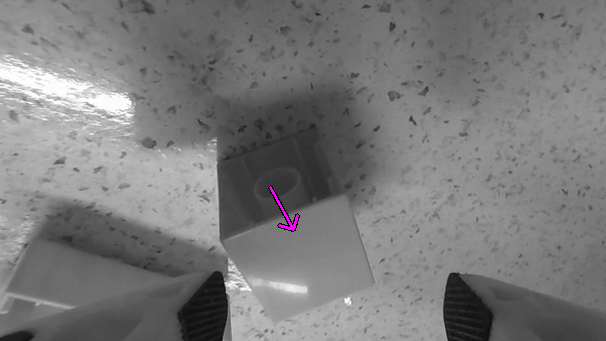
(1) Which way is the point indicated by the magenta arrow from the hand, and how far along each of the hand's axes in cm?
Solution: left by 1.0 centimetres, up by 1.1 centimetres, forward by 0.9 centimetres
